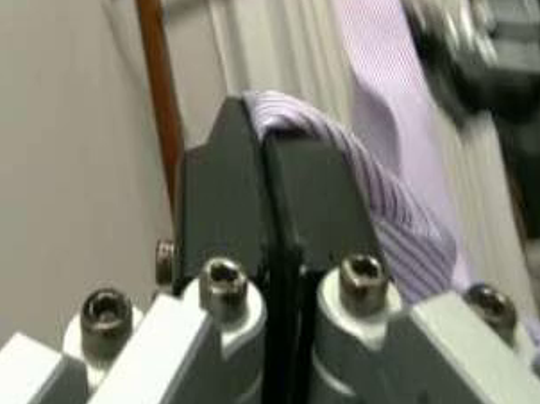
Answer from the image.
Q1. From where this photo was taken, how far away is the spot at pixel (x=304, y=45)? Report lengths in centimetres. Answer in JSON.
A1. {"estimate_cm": 133.8}

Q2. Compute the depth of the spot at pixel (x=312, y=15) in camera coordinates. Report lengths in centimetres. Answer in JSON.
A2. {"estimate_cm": 134.4}

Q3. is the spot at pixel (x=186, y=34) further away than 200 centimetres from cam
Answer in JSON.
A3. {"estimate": false}

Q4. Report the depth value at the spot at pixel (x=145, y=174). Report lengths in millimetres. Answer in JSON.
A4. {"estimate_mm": 1003}

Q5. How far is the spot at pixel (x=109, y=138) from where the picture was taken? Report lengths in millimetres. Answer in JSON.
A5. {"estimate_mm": 931}

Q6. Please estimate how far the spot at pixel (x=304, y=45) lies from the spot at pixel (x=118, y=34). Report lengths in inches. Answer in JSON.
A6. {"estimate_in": 19.0}

